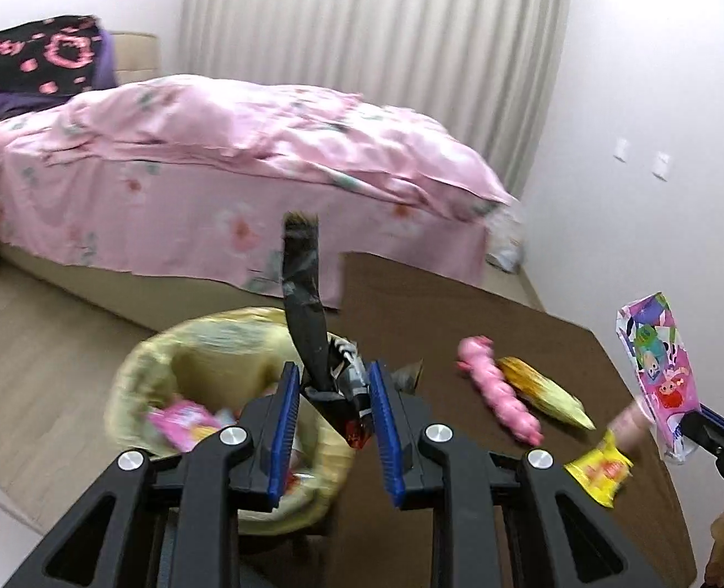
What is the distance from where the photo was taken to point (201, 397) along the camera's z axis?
335 mm

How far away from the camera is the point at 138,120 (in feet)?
1.783

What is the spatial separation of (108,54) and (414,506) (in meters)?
2.285

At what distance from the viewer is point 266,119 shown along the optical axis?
0.593 m

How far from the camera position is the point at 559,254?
1.510 metres

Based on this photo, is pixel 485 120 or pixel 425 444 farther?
pixel 485 120

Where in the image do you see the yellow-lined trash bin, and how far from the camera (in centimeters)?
(138, 375), 26.5 centimeters

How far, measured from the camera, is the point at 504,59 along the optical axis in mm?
1718

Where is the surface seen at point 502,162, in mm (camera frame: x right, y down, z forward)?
(997, -907, 2094)

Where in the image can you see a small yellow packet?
(600, 471)

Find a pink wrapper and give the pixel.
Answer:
(499, 397)

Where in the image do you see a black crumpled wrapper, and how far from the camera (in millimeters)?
(306, 320), 121 millimeters

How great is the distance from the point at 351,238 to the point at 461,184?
22.6 centimetres

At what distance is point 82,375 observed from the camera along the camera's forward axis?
0.693 metres

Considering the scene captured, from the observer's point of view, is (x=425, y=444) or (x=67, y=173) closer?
(x=425, y=444)

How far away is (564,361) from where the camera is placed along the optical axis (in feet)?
1.555

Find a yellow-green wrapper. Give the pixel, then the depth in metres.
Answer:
(545,394), 0.347 metres

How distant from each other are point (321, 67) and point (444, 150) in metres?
1.932

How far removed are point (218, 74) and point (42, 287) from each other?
6.492 ft

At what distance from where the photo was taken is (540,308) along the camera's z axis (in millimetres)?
1565

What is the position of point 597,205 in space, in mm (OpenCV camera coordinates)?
(1075, -391, 1222)

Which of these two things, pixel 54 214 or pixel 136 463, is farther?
pixel 54 214

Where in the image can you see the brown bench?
(474, 303)
